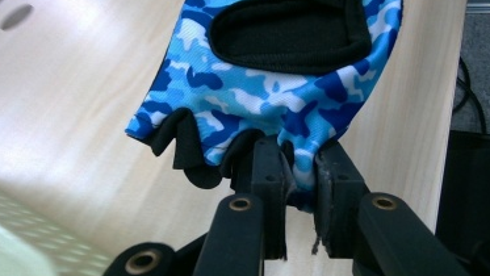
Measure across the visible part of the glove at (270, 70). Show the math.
Real span: about 6.5 cm
Opposite edges: (175, 26), (356, 110)
Span in the image = sqrt((356 - 175)^2 + (110 - 26)^2) = 200 px
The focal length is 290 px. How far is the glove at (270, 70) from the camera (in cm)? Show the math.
Distance = focal length * real span / span in the image = 290 * 6.5 / 200 = 9.4 cm
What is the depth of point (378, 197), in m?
0.069
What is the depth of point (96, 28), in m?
0.309
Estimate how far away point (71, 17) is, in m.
0.336
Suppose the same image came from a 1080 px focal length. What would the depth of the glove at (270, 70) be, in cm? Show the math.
Distance = focal length * real span / span in the image = 1080 * 6.5 / 200 = 35.1 cm
